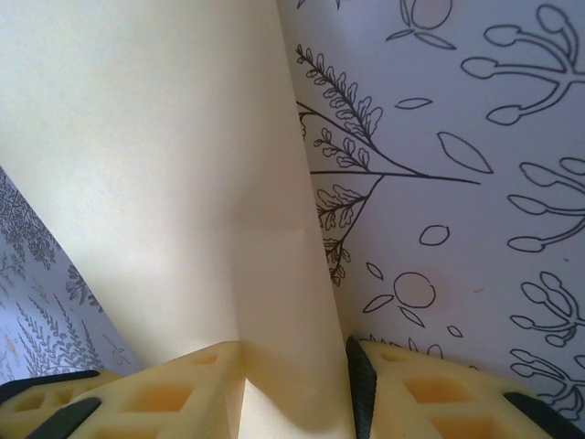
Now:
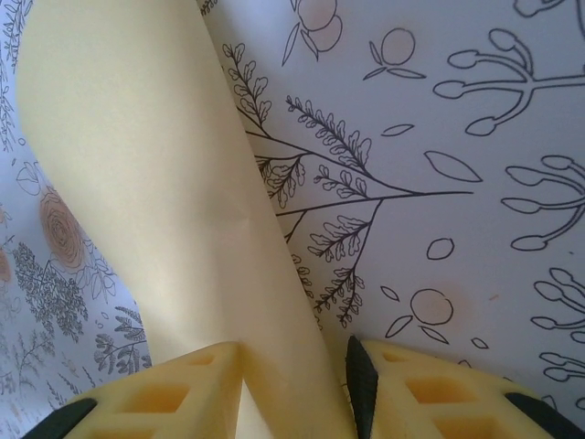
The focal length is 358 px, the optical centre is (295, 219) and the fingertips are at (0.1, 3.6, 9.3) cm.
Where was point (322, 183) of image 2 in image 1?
[322, 147]
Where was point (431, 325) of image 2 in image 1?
[411, 307]
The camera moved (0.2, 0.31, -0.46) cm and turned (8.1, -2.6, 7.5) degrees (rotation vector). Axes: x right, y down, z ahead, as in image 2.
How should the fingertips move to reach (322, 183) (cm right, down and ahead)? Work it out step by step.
Same point in image 1: (322, 147)
Lens distortion: small
With the camera's turn undone = (322, 147) rotated by (-8.1, 2.6, -7.5) degrees = (331, 194)
Parallax in y = 194 − 183 = 11 px
Pixels from centre = 194 − 219 = -25 px
Depth = (focal length × move down − pixels from centre × move ahead) / parallax = (358 × 0.31 − (-25) × (-0.46)) / 11 = (110.98 − 11.5) / 11 = 99.48 / 11 = 9.0 cm
Right of the camera = (x − centre x) × depth / focal length = (322 − 295) × 9.0 / 358 = 0.7 cm
Down from the camera = (y − centre y) × depth / focal length = (183 − 219) × 9.0 / 358 = -0.9 cm
From the fingertips = (right, down, depth) − fingertips = (0.7, -0.9, 9.0) − (0.1, 3.6, 9.3) = (0.6, -4.5, -0.3) cm
Between the fingers? no
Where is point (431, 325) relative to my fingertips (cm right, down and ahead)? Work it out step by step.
Same point in image 1: (411, 307)
Lens distortion: small
With the camera's turn undone = (411, 307) rotated by (-8.1, 2.6, -7.5) degrees = (449, 347)
Parallax in y = 347 − 325 = 22 px
Pixels from centre = 347 − 219 = 128 px
Depth = (focal length × move down − pixels from centre × move ahead) / parallax = (358 × 0.31 − 128 × (-0.46)) / 22 = (110.98 − (-58.88)) / 22 = 169.86 / 22 = 7.7 cm
Right of the camera = (x − centre x) × depth / focal length = (431 − 295) × 7.7 / 358 = 2.9 cm
Down from the camera = (y − centre y) × depth / focal length = (325 − 219) × 7.7 / 358 = 2.3 cm
From the fingertips = (right, down, depth) − fingertips = (2.9, 2.3, 7.7) − (0.1, 3.6, 9.3) = (2.8, -1.3, -1.6) cm
Between the fingers? maybe
